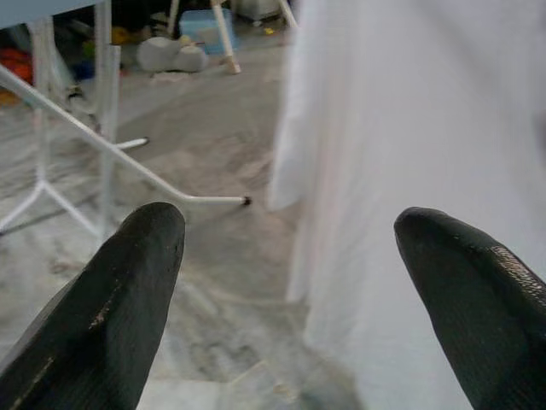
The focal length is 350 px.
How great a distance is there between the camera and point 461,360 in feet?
0.239

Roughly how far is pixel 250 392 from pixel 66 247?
0.694m

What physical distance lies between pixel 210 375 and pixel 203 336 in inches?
3.59

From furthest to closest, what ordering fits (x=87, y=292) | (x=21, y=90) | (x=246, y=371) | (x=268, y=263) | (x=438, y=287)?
(x=268, y=263) > (x=246, y=371) > (x=21, y=90) > (x=438, y=287) > (x=87, y=292)

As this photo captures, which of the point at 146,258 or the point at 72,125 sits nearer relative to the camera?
the point at 146,258

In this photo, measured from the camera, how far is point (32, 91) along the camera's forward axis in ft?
2.019

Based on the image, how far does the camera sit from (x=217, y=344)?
33.00 inches

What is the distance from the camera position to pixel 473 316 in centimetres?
7.0

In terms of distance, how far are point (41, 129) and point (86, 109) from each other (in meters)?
0.211

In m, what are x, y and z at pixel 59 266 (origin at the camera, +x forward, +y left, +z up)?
(0.986, 0.621, -0.181)

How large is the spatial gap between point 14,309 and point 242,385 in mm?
628

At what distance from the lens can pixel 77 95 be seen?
0.854 metres

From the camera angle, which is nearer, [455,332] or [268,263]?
[455,332]

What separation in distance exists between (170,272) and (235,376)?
2.631ft

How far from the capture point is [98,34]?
707 millimetres

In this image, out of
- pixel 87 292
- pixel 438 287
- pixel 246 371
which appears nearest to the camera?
pixel 87 292

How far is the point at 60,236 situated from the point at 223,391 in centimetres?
70.0

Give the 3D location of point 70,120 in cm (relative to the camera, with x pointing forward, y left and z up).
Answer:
(68.1, 40.7, 16.4)

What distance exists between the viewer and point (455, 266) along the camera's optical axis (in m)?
0.076

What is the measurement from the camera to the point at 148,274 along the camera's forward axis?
0.073 meters

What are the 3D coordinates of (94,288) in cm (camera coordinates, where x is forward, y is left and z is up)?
(6.1, 3.2, -1.5)

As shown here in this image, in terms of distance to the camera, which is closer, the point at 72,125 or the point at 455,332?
the point at 455,332

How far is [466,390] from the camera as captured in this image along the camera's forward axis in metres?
0.071
